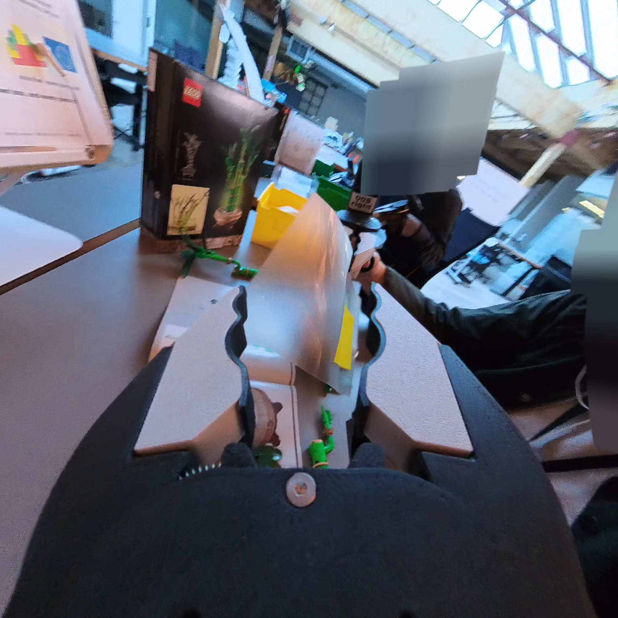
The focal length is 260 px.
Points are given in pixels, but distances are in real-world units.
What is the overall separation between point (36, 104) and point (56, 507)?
38.7 cm

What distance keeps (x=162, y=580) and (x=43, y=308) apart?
1.210 feet

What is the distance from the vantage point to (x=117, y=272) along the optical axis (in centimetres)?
37.3

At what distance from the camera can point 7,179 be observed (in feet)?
1.006

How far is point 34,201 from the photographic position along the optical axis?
41.3cm

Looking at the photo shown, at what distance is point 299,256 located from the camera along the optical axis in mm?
253

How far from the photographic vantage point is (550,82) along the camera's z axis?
4788 millimetres

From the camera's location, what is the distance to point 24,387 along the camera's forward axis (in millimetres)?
226

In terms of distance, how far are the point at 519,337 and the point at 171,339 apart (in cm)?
53.0

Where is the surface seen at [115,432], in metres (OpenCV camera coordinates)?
(-0.048, 0.031, 0.064)

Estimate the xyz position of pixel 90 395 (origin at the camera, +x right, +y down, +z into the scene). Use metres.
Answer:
(-0.204, 0.081, 0.242)

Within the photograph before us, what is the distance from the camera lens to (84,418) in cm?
22.7

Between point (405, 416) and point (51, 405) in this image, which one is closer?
point (405, 416)

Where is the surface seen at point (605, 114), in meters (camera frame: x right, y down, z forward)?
(4.939, -3.238, 4.322)

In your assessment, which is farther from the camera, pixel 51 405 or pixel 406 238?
pixel 406 238

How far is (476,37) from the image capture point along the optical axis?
4326 mm

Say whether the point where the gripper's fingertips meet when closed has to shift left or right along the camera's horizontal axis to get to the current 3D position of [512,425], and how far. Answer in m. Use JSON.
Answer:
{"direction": "right", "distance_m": 0.052}

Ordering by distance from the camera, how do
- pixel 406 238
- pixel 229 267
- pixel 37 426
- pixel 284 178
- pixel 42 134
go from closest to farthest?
pixel 37 426 < pixel 42 134 < pixel 229 267 < pixel 406 238 < pixel 284 178

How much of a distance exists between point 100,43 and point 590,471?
3124 millimetres

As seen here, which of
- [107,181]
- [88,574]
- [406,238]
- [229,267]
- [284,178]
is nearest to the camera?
[88,574]

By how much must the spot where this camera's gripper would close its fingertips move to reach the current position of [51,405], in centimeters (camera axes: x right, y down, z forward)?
(-22.2, 9.8, 7.1)

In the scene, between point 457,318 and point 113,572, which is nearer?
point 113,572

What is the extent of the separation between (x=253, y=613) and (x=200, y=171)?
0.484m

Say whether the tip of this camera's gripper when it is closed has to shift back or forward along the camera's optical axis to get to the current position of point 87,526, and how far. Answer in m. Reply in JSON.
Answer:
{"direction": "back", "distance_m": 0.104}

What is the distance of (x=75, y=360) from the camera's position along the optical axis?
0.853 ft

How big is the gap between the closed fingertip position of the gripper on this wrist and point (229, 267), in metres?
0.391

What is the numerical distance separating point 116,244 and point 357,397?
1.475 feet
